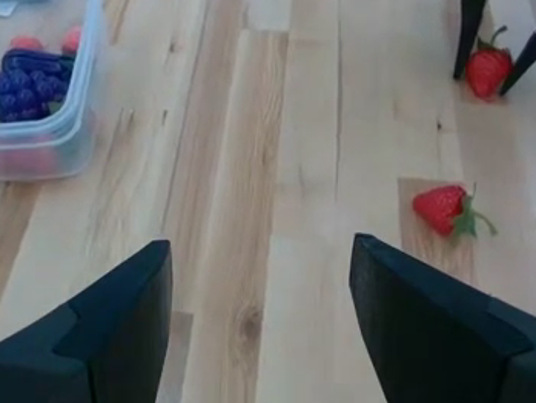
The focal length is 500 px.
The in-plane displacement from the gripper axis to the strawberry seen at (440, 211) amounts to 13.7cm right and 7.8cm down.
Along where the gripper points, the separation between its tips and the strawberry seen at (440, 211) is 19.8cm.
